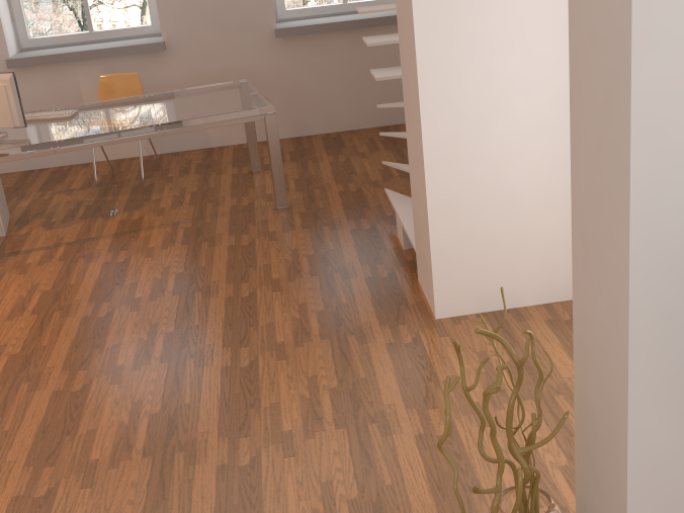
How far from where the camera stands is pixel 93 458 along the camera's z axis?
12.3ft

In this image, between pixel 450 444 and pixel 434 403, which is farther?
pixel 434 403

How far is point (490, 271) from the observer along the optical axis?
178 inches

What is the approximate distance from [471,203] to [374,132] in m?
3.83

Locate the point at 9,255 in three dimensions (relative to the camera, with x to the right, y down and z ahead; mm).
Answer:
(-2234, -9, 6095)

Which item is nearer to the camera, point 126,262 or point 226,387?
point 226,387

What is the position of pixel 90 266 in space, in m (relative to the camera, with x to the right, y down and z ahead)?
(-1.60, 0.06, 5.75)

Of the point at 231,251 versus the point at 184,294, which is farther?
the point at 231,251

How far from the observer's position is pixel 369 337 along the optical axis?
4.48 meters

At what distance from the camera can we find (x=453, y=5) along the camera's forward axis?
4.00m

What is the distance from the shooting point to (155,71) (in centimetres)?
785

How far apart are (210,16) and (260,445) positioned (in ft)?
16.3

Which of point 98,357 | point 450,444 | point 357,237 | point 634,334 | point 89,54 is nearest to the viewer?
point 634,334

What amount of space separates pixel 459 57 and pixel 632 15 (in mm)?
2512

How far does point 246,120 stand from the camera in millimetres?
6115

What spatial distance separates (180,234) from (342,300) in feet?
5.55

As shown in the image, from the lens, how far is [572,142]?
2057 mm

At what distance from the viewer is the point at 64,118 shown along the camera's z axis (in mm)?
6393

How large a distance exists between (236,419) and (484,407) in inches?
82.0

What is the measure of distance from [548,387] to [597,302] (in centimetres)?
192

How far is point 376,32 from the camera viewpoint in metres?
7.91

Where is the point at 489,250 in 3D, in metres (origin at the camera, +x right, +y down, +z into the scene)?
(0.74, -0.03, 4.47)

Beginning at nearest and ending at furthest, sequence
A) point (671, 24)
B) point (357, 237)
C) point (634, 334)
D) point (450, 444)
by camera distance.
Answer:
point (671, 24) < point (634, 334) < point (450, 444) < point (357, 237)
